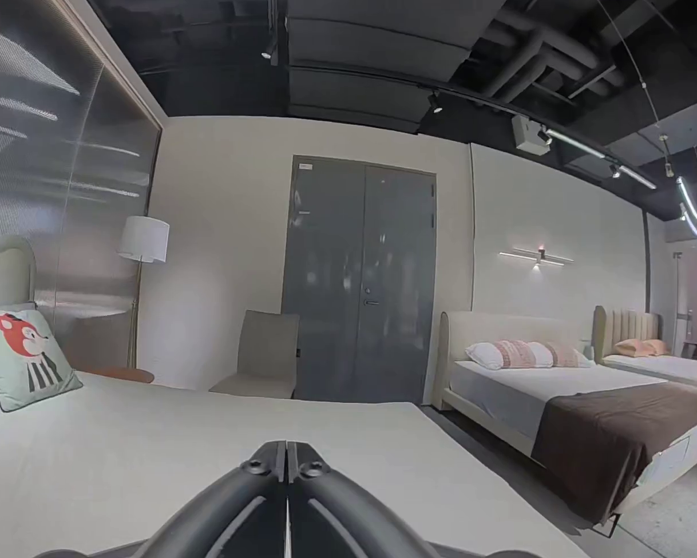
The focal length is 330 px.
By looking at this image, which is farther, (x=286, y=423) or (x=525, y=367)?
(x=525, y=367)

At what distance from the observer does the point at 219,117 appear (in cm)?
288.8

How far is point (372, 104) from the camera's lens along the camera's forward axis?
2818 millimetres

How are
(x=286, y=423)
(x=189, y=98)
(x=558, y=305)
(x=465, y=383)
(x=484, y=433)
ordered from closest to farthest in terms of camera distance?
(x=286, y=423) < (x=484, y=433) < (x=465, y=383) < (x=189, y=98) < (x=558, y=305)

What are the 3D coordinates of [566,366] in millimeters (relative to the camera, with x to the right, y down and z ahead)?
(2139, 779, 2664)

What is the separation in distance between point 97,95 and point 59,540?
255.6cm

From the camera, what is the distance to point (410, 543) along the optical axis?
5.6 cm

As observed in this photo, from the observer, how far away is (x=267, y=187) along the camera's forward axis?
2.919 m

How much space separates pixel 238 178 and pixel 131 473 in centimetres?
278.7

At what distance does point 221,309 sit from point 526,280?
318.6 cm

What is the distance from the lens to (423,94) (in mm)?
2575

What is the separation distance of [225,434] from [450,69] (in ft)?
9.121

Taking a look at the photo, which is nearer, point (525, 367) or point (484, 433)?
point (484, 433)

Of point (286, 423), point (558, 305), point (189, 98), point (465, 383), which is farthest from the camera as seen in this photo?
point (558, 305)

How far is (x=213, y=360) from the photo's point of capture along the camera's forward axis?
2670 mm

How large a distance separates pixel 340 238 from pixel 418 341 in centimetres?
124.2

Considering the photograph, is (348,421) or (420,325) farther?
(420,325)

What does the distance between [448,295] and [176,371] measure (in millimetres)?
2706

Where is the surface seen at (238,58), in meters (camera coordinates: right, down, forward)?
(-1.106, -2.494, 2.963)

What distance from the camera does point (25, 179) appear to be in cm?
106.9

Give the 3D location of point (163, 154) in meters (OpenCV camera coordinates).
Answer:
(-1.781, -1.286, 2.745)

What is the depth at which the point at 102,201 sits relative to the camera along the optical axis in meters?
1.911

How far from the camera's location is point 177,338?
2.604 meters
